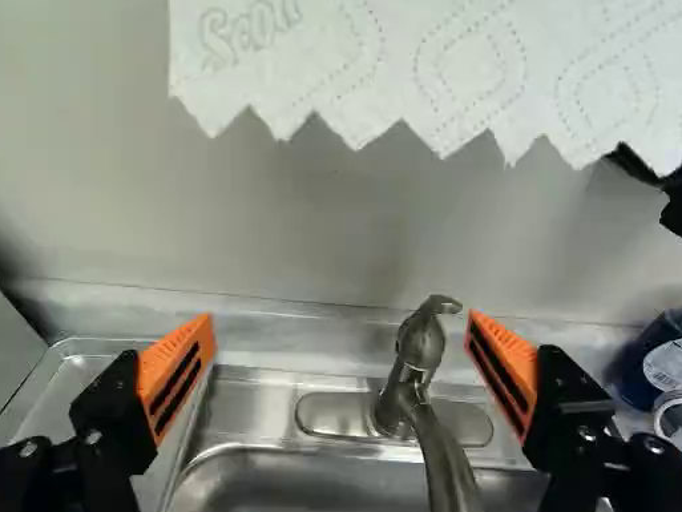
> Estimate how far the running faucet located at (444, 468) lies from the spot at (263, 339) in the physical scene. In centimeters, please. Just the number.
30.7
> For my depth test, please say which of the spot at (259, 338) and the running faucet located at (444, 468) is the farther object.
spot at (259, 338)
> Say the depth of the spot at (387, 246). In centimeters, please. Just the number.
37.9
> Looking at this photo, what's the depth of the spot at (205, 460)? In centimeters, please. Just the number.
38.6
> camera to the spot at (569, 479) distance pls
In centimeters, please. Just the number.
9.3
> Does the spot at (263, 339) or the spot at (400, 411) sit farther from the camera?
spot at (263, 339)
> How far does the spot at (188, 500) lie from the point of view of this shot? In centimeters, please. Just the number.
37.2
